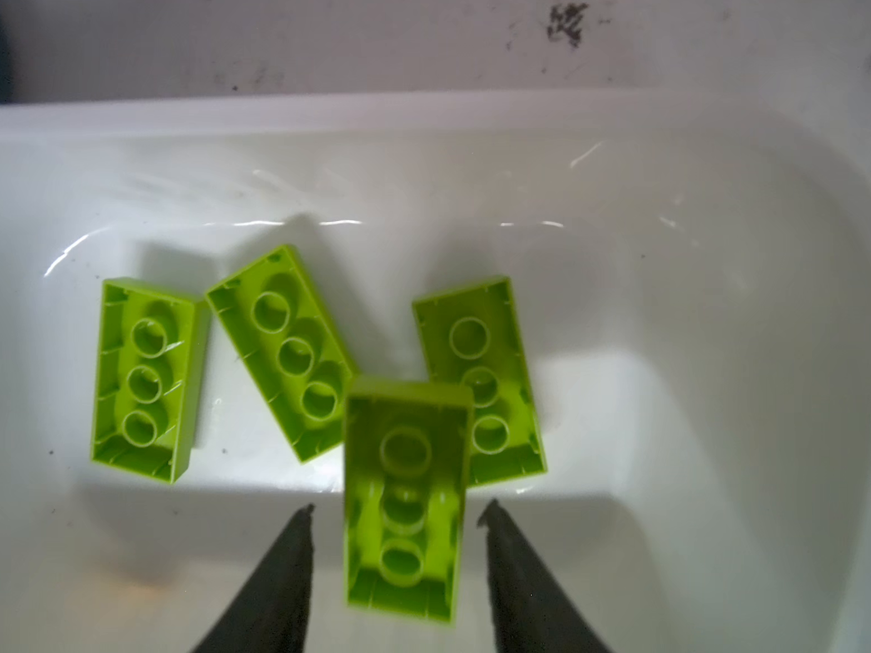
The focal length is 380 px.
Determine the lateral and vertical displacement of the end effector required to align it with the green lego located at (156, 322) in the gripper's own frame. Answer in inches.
Move the gripper 3.1 in left and 1.1 in up.
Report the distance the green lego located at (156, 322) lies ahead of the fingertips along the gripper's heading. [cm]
About 4.8 cm.
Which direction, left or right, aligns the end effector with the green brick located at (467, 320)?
Right.
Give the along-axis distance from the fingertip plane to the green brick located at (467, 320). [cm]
4.3 cm forward.
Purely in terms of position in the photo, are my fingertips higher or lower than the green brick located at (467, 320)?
The fingertips are lower in the photo.
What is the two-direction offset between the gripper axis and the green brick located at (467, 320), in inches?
Shift 0.9 in right and 1.3 in up.
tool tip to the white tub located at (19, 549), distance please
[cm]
Roughly 14.4 cm.
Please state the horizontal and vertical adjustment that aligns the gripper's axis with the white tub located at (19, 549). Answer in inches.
The alignment correction needed for the white tub located at (19, 549) in the end effector's frame is 5.3 in left and 1.7 in down.
